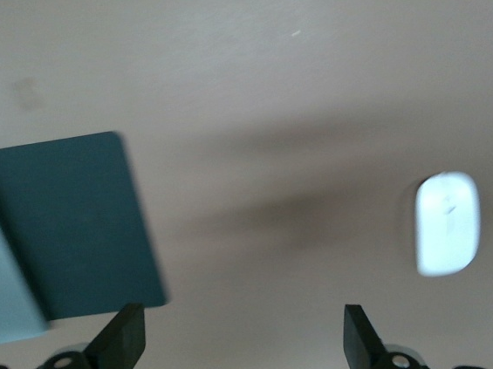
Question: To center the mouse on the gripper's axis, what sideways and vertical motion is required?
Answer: 19.4 cm to the right, 2.4 cm up

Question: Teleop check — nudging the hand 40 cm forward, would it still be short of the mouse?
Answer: no

